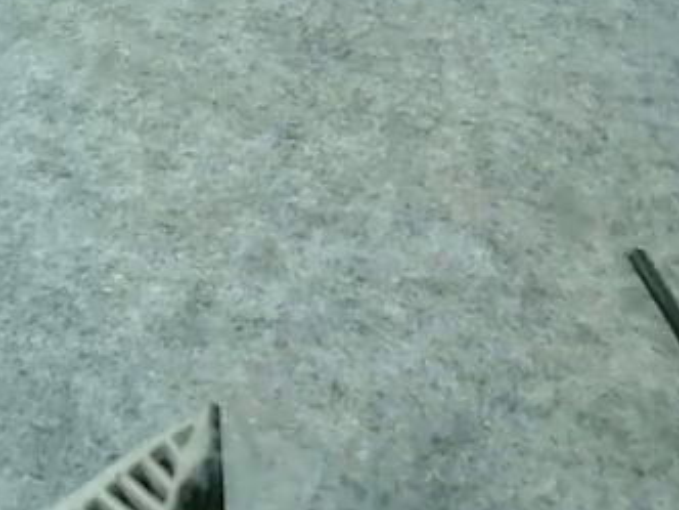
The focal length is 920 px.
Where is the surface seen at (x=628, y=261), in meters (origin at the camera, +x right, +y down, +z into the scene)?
(0.075, 0.002, 0.242)

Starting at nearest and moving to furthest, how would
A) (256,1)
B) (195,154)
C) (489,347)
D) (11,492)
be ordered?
(11,492), (489,347), (195,154), (256,1)

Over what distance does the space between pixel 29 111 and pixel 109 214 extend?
4.3 cm

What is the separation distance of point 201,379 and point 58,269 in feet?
0.161

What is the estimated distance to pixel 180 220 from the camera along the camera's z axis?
0.800ft

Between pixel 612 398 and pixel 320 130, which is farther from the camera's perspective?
pixel 320 130

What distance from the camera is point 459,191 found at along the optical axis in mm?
252

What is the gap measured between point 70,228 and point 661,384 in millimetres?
154

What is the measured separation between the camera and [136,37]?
277mm

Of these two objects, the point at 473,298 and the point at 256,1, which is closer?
the point at 473,298

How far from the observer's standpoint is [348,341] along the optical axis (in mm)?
227

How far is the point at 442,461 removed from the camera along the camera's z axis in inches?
8.34

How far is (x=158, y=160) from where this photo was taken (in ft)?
0.832

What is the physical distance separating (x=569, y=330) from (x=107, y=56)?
6.06 inches

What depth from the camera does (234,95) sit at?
0.876 feet

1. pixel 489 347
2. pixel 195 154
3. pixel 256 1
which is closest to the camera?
pixel 489 347

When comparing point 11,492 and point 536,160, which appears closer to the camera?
point 11,492

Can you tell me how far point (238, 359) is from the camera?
223mm

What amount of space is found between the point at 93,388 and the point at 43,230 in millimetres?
48

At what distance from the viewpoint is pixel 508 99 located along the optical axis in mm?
269

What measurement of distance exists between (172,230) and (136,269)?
0.015m

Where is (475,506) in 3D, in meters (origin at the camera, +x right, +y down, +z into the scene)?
(0.030, 0.056, 0.207)

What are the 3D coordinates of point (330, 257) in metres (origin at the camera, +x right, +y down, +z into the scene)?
(-0.002, 0.001, 0.240)
